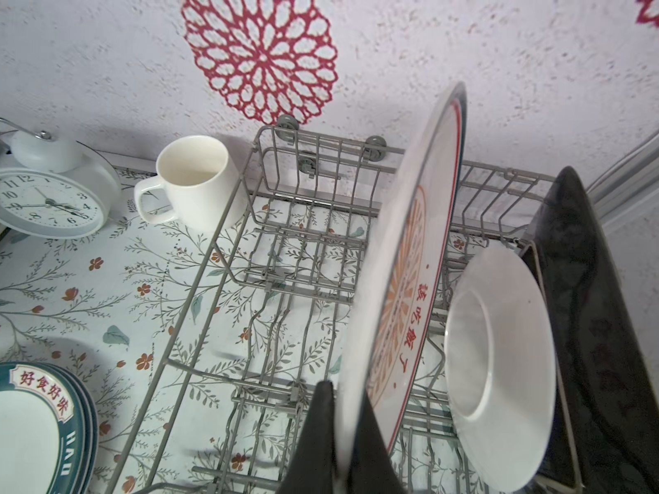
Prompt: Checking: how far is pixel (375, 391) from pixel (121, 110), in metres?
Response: Roughly 0.488 m

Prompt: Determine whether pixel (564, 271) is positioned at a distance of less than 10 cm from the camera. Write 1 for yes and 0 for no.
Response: 0

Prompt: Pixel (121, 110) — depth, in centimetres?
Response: Roughly 40.8 cm

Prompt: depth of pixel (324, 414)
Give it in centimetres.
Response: Roughly 8.0 cm

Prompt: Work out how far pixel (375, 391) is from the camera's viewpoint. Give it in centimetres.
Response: Roughly 13.9 cm

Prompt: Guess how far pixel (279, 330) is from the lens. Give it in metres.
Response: Roughly 0.335 m

